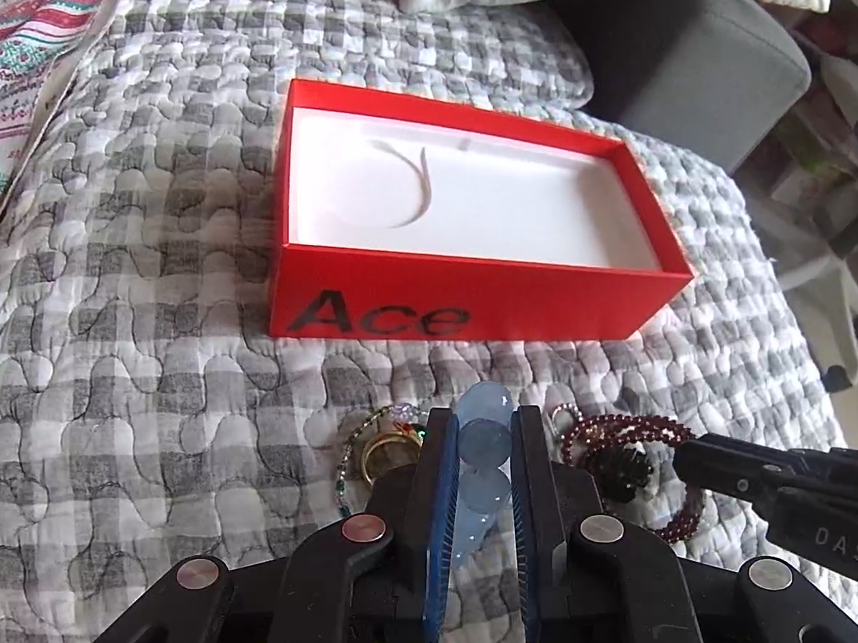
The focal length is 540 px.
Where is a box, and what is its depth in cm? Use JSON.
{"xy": [422, 218], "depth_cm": 22.3}
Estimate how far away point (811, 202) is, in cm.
135.2
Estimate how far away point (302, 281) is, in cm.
17.7
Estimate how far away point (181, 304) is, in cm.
19.1
